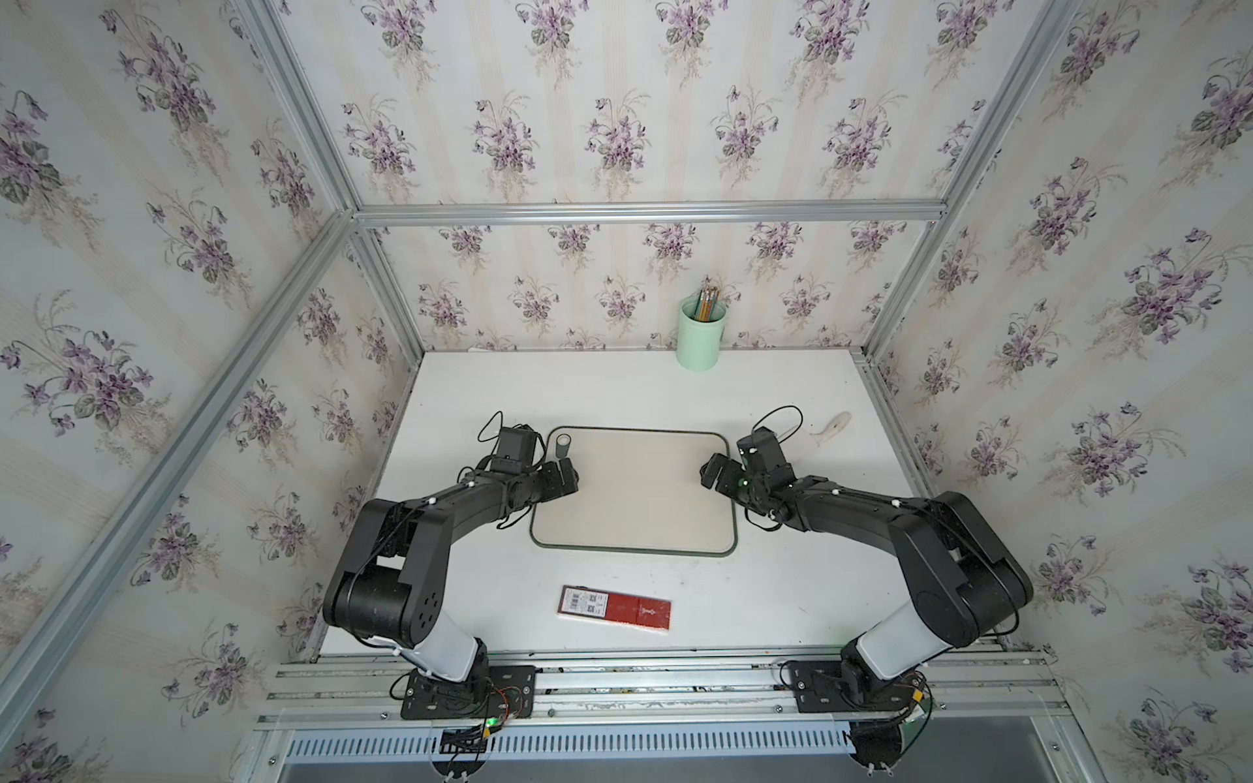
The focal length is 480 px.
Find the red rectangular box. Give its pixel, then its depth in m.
(637, 610), 0.812 m
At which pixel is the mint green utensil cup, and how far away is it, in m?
(699, 342), 1.140 m
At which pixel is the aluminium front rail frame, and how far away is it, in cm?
(751, 703), 73.8 cm
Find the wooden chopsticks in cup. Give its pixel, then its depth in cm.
(707, 298), 110.7 cm
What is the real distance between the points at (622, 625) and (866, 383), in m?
0.817
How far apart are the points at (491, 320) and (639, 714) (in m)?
0.902
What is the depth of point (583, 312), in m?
1.189
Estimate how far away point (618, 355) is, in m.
1.237
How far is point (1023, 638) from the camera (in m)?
0.823
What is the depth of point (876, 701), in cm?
68.7
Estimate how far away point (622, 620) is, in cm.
80.6
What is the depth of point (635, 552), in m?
0.897
